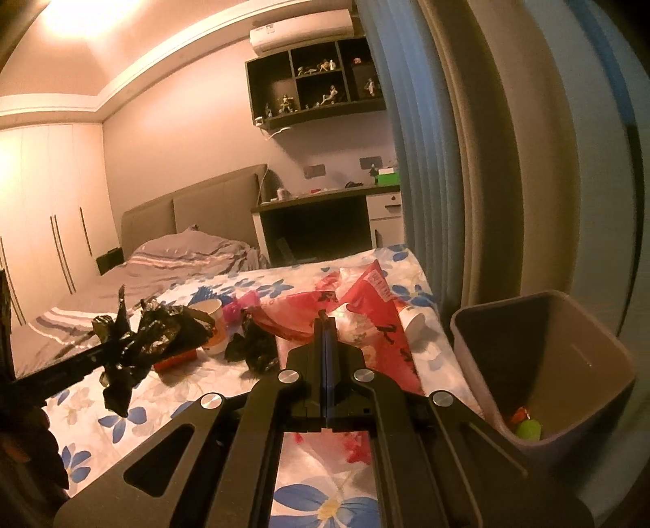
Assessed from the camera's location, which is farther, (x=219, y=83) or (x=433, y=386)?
(x=219, y=83)

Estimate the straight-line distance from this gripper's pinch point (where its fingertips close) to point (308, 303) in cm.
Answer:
2.4

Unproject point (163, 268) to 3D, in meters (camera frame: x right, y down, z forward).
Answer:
(-1.166, 0.019, 1.542)

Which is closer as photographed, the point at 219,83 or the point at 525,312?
the point at 525,312

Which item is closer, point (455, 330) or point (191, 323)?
point (191, 323)

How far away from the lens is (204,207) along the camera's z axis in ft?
6.090

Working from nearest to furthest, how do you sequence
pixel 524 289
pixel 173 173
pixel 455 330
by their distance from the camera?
pixel 455 330, pixel 524 289, pixel 173 173

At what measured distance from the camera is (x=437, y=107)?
1.595 ft

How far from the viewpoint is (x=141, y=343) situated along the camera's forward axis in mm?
172

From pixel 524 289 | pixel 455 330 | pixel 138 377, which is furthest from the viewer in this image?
pixel 524 289

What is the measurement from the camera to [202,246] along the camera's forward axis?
168.5 cm

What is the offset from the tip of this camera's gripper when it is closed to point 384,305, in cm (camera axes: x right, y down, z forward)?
(3.3, -1.4, 0.8)

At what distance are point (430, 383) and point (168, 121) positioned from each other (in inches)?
109.92

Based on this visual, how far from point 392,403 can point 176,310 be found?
0.684 ft

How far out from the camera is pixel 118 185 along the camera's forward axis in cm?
207.7

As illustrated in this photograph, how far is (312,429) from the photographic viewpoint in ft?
0.228

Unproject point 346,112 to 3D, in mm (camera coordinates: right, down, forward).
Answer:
(168, -1183, 1677)

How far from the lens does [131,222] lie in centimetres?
199.1

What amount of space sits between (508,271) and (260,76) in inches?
83.41

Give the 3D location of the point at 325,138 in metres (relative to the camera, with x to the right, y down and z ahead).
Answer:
(0.004, -1.022, 1.832)

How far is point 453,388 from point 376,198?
130.4 centimetres

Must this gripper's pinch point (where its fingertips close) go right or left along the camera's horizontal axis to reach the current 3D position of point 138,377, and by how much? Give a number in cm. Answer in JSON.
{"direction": "left", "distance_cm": 17.3}

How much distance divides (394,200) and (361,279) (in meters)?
1.353

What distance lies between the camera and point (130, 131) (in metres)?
1.878

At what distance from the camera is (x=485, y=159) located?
35.8 cm

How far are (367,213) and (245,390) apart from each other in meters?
1.411

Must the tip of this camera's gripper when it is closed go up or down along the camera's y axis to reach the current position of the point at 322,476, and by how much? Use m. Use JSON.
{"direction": "down", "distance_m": 0.154}
